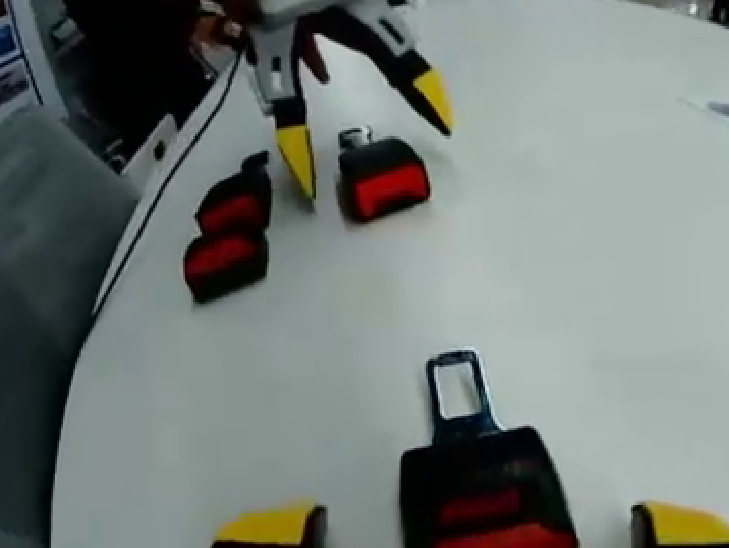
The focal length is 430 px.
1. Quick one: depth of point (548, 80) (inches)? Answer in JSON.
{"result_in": 16.0}
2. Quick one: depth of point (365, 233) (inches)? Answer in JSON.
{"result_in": 10.2}
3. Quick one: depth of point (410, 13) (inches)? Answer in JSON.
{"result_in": 41.9}
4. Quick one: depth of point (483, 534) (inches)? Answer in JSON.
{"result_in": 3.7}
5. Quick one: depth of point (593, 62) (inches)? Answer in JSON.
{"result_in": 17.5}
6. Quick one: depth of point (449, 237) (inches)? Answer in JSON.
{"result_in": 9.3}
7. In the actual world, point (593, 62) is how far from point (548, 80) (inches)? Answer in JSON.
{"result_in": 4.4}
